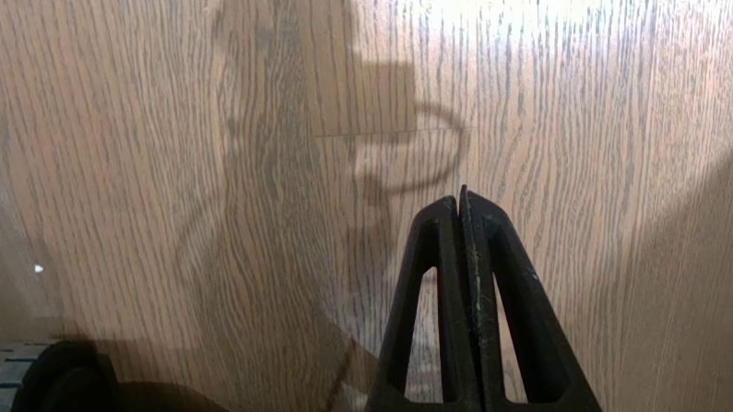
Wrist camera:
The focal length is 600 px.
Of pixel <247, 267> and pixel <490, 85>, the one nearer the lens is pixel <490, 85>.
The estimated depth of pixel <15, 2> from the camera is 444 mm.
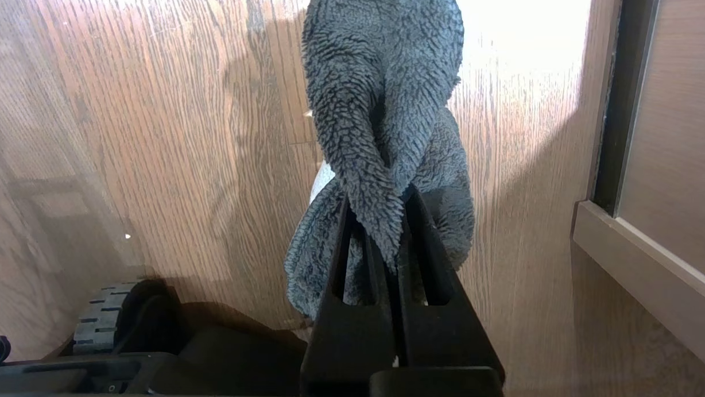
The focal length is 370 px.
Of pixel <646, 61> and pixel <201, 338>, the one nearer the lens is pixel <646, 61>.
The estimated depth of pixel <650, 153> from the camera is 370 mm.
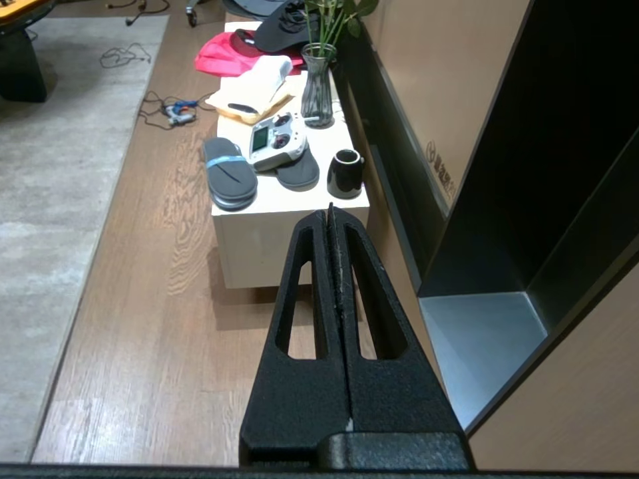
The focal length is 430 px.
Of the floor located at <145, 319> and pixel <608, 442>, the one nearer the lens is pixel <608, 442>.
The estimated depth of the black cup located at <347, 173> from the camera is 1025 mm.
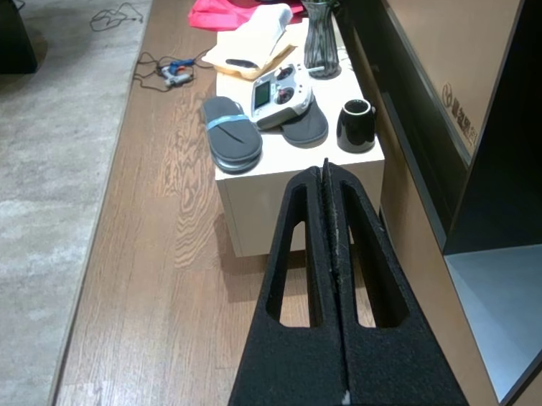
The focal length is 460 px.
Of the floor located at <161, 285> and pixel <151, 1>, the one nearer the lens is the floor located at <161, 285>.
The estimated depth of pixel <215, 338> from the camera is 1206 mm.
